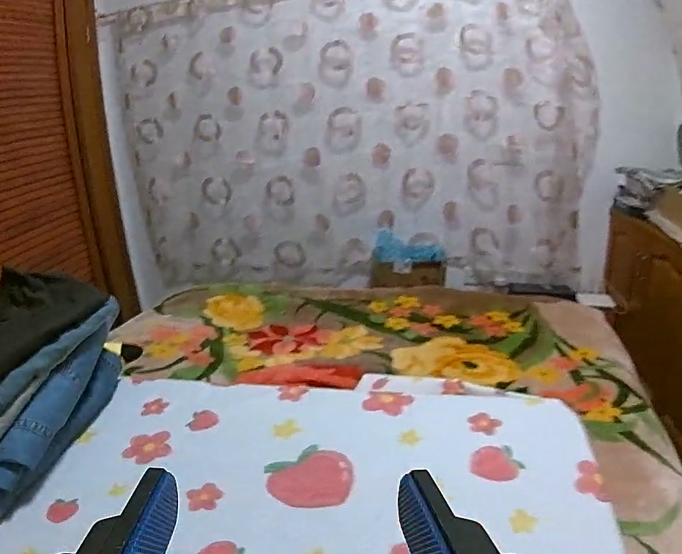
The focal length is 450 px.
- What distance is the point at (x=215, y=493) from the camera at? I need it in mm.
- Depth: 344 mm.
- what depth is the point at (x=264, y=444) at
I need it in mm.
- 406 mm.
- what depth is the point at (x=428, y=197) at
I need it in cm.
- 196.2 cm or so.
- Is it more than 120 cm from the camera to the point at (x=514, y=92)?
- Yes.
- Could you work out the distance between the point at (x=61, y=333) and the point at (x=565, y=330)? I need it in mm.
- 1195 mm or so.
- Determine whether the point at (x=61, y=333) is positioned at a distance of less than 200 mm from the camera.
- No.
